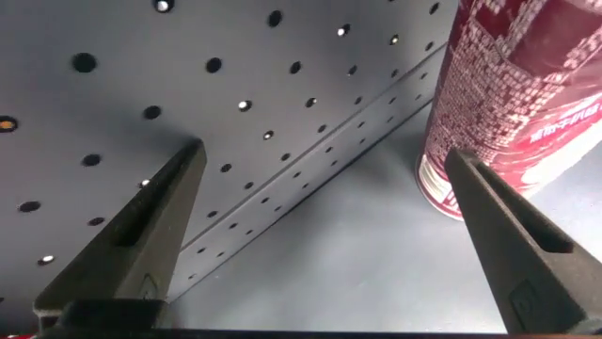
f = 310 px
What distance is the spot at pixel [410, 72] from the camera at? In m, please. Format: JSON
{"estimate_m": 0.180}
Tell me the distance between the camera and the spot at pixel [258, 110]. In m, please. Format: JSON
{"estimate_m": 0.128}
depth from camera for the spot at pixel [53, 218]
In m, please. Format: JSON
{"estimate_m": 0.107}
What's the range from the camera to the spot at pixel [388, 19]? In m, please. Format: JSON
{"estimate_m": 0.133}
For this image, determine the depth of the spot at pixel [67, 32]. In m, please. Format: JSON
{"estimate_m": 0.070}
Give the depth of the spot at pixel [337, 322] relative to the camera. In m, please. Format: JSON
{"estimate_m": 0.193}
What's the range from the camera to the spot at pixel [579, 314]? In m, please. Format: JSON
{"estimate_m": 0.066}
What's the length of the vector from the spot at pixel [337, 322] to the spot at pixel [388, 19]? In m, please. Format: JSON
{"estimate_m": 0.172}
